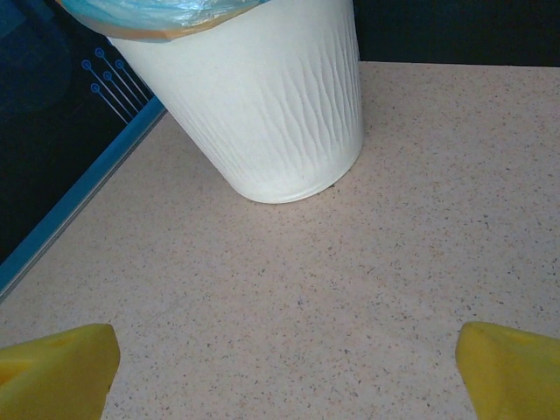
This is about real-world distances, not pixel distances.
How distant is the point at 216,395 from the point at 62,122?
0.579m

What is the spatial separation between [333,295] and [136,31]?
30.3 cm

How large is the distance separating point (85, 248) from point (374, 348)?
1.536ft

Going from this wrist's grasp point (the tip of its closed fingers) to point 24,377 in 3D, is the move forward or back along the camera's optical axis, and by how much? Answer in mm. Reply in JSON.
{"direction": "back", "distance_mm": 30}

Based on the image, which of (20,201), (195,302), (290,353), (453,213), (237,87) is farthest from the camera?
(20,201)

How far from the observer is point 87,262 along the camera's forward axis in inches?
20.85

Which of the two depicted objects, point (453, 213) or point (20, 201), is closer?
point (453, 213)

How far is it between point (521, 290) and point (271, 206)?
11.63 inches

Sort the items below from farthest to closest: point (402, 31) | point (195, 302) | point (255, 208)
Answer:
point (402, 31)
point (255, 208)
point (195, 302)

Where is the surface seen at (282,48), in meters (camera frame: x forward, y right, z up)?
(0.284, 0.001, 0.138)

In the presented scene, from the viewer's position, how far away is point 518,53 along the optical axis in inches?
17.96

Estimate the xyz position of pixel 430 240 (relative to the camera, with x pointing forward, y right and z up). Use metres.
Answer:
(0.372, 0.162, -0.029)

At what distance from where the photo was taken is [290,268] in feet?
1.340

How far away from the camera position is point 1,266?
0.618 m

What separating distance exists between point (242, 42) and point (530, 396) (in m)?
0.275

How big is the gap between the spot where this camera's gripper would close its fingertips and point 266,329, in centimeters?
29.7

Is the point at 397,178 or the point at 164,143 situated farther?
the point at 164,143

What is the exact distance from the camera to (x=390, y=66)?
1.824 feet

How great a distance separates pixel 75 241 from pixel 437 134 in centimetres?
58.2

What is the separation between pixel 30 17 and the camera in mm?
562

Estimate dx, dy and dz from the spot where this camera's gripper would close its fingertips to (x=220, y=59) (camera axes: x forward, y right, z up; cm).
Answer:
(18.4, -5.0, 15.9)

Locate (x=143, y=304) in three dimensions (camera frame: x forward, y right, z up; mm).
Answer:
(449, -182, -119)

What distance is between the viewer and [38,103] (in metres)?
0.601

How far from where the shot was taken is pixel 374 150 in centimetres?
46.8

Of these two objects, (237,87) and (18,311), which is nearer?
(237,87)

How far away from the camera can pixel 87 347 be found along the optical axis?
0.261 feet

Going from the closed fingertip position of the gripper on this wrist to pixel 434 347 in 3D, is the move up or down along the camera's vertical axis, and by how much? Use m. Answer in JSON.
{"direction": "down", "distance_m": 0.089}
